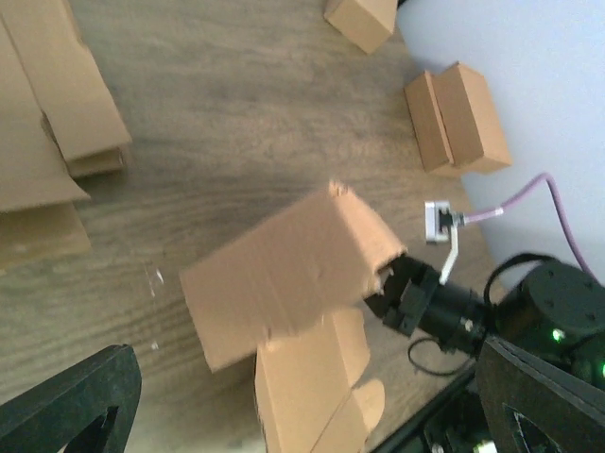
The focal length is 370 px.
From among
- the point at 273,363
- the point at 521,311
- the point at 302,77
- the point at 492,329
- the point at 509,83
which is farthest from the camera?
the point at 509,83

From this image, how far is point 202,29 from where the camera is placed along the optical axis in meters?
0.47

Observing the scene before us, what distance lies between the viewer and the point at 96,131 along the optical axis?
0.33 metres

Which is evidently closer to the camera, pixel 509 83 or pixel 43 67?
pixel 43 67

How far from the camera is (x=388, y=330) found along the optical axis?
1.651ft

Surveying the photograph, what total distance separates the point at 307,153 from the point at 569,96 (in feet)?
1.55

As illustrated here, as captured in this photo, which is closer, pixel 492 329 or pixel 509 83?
pixel 492 329

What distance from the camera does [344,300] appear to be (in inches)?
6.01

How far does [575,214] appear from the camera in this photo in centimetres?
64.3

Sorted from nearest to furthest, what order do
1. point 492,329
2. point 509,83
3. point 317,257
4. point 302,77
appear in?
point 317,257 → point 492,329 → point 302,77 → point 509,83

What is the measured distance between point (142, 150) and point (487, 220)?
646mm

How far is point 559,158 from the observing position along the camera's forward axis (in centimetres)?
64.5

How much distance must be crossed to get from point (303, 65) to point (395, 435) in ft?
1.75

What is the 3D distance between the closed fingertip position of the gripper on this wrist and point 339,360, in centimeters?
29.4

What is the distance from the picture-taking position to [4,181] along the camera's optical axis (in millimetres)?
290

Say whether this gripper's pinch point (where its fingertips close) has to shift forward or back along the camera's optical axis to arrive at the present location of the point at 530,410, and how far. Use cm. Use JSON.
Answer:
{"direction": "back", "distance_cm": 2.2}

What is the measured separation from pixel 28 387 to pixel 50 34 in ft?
1.00

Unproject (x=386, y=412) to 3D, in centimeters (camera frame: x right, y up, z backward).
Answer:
(10.0, -22.9, -45.9)

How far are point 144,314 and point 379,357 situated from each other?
0.30 metres

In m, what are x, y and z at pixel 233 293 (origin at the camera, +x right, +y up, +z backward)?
(-0.034, -0.030, -0.174)

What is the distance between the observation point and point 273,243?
17.0 cm

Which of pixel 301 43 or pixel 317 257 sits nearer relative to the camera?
pixel 317 257

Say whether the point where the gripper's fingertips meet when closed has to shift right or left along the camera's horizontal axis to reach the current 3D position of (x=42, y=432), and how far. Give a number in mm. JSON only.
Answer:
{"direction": "left", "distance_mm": 45}

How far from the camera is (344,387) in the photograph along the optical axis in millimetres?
362

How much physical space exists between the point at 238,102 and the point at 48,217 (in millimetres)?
265

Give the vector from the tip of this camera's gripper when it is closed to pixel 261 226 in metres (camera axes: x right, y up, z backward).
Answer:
(-0.022, 0.036, -0.078)

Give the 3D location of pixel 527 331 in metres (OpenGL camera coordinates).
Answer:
(0.168, -0.077, -0.278)
